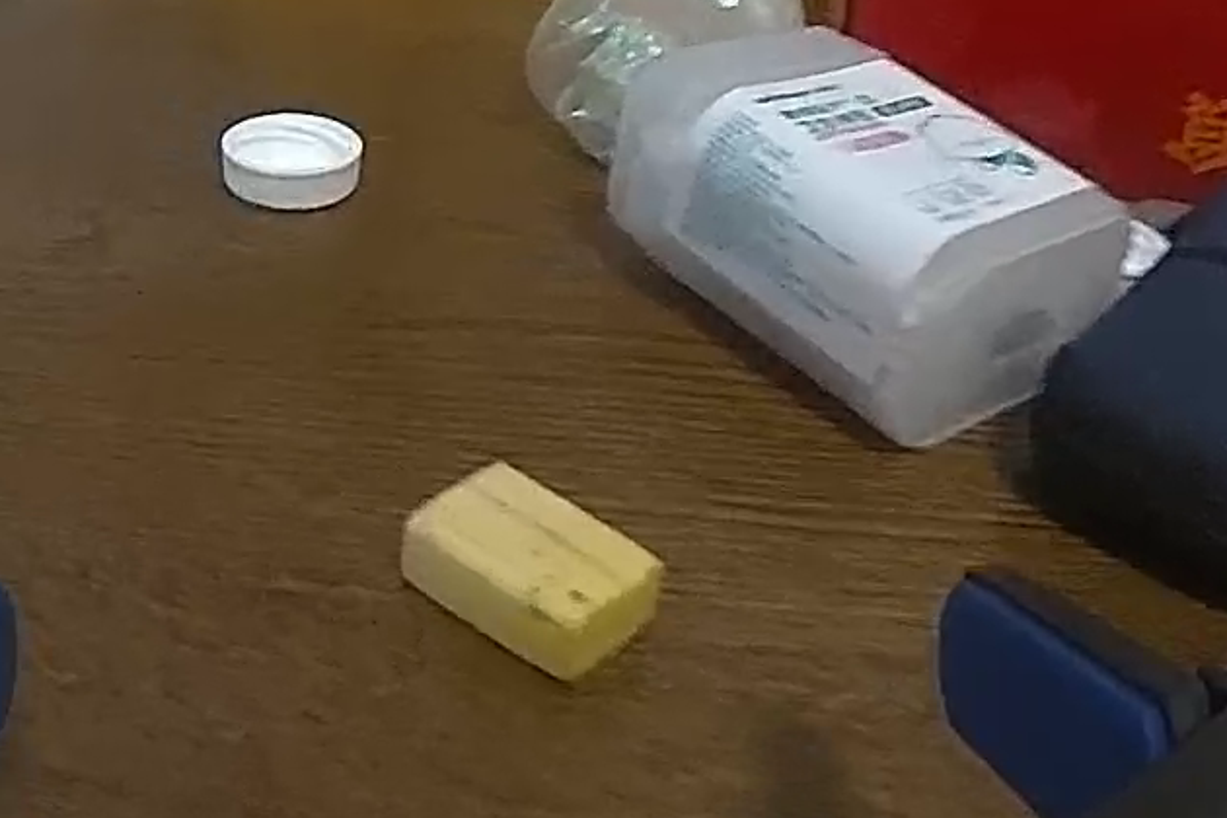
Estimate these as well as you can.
1. right or left: where does the yellow block at 530,573 have to go to get to the loose white cap at 293,160?
Left
2. The yellow block at 530,573 stays put; to reach it, must the loose white cap at 293,160 move farther from the camera or closer to it?
Closer
3. Toward the loose white cap at 293,160, does the yellow block at 530,573 need to move up or down in the image?
Up
